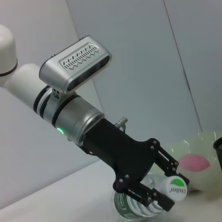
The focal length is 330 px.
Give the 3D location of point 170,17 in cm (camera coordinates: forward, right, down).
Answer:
(70.1, 12.7, -20.1)

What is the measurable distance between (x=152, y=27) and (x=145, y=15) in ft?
0.117

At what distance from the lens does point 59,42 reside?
3.238ft

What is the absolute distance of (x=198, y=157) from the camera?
55.9 cm

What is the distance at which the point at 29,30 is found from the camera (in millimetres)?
943

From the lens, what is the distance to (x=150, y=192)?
1.394 ft

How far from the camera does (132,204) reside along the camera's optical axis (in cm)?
49.0

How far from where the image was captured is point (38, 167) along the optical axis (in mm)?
936

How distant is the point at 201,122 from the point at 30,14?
22.14 inches

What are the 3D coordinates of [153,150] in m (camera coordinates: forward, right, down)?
(0.447, 0.058, 0.054)

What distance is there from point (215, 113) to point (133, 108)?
0.279 metres

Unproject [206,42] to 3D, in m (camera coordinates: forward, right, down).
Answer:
(0.645, 0.190, -0.136)

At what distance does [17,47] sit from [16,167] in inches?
12.63

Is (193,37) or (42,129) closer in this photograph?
(193,37)

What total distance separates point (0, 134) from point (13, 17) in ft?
1.039

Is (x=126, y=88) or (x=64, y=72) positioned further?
(x=126, y=88)

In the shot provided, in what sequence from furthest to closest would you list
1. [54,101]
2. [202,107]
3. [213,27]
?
[202,107]
[213,27]
[54,101]

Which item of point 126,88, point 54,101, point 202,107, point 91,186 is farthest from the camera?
point 126,88

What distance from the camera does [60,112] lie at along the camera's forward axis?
0.460 m

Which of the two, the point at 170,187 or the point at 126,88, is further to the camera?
the point at 126,88

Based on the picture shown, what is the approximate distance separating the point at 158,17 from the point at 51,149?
477 millimetres

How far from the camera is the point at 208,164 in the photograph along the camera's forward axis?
0.543 metres

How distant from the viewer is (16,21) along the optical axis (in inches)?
36.47
